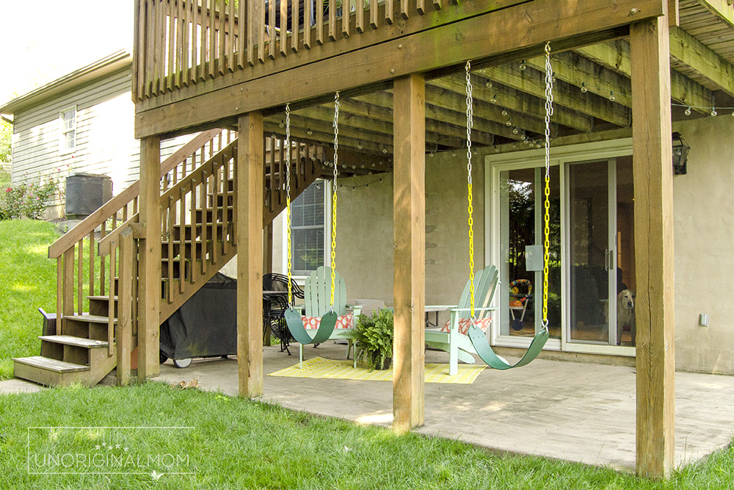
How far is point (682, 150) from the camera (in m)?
5.617
